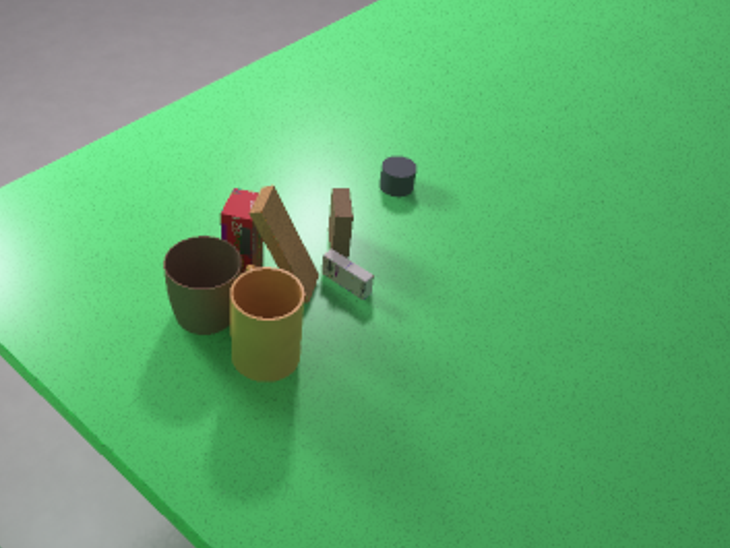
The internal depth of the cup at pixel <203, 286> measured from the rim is 8.3 centimetres.
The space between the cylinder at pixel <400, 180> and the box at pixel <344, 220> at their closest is 10.1 centimetres.
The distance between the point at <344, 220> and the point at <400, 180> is 16.2 centimetres.
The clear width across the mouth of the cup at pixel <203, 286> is 8.5 centimetres.
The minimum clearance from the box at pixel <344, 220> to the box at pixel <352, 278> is 1.5 centimetres.
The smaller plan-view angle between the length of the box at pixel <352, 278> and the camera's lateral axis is 39 deg.
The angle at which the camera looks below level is 44 deg.
